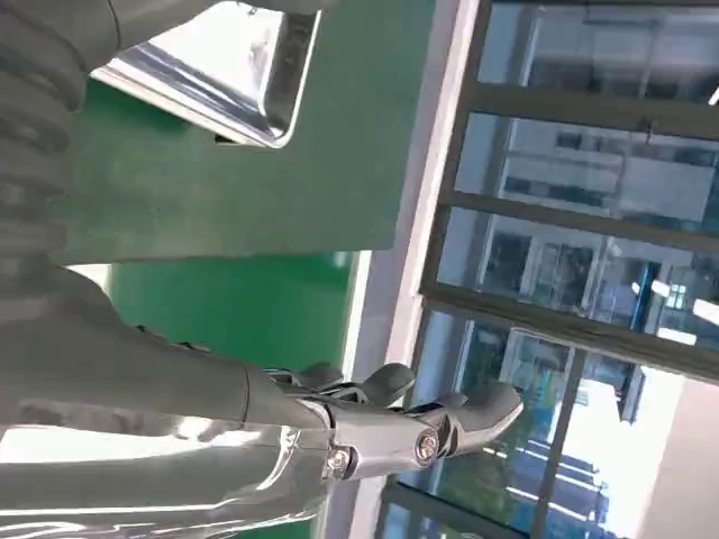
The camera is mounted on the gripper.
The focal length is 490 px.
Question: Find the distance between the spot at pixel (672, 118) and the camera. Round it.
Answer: Approx. 251cm

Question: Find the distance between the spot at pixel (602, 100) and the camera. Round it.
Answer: Approx. 267cm

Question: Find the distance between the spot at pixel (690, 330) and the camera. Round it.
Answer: Approx. 242cm

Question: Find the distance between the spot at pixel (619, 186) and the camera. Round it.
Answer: Approx. 262cm

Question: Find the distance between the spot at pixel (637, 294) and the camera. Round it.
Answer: Approx. 254cm

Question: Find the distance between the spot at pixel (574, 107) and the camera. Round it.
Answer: Approx. 274cm

